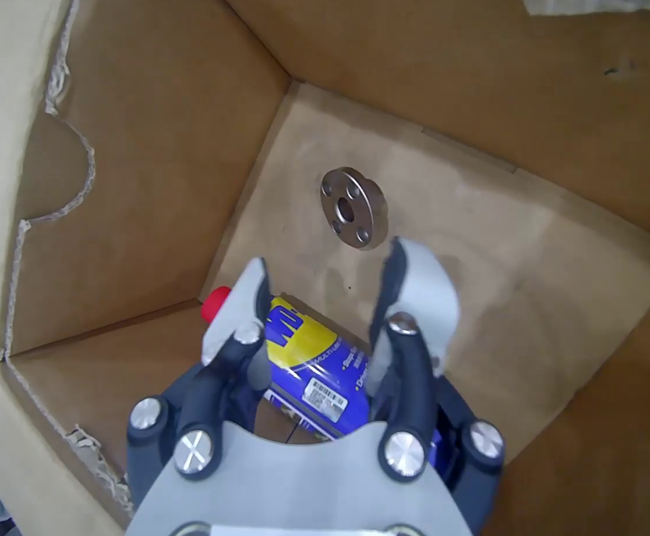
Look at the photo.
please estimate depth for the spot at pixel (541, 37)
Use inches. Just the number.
2.8
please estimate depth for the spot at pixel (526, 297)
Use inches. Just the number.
7.2
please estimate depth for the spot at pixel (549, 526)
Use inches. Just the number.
5.5
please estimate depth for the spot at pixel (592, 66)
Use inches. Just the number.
2.8
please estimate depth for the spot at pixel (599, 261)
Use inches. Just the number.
6.5
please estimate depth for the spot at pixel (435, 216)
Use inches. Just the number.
7.7
